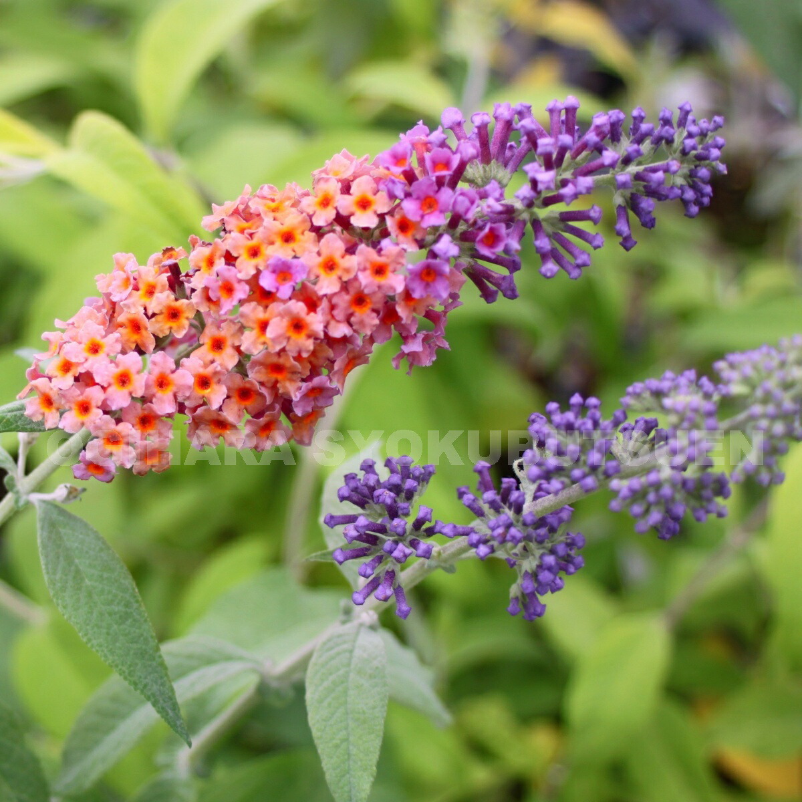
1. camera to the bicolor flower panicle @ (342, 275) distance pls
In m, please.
about 0.214 meters
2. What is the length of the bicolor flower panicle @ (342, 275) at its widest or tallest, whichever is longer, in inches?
about 5.1 inches
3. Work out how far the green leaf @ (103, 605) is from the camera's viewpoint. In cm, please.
about 22.3 centimeters
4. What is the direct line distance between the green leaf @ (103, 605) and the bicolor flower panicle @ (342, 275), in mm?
about 72 millimeters
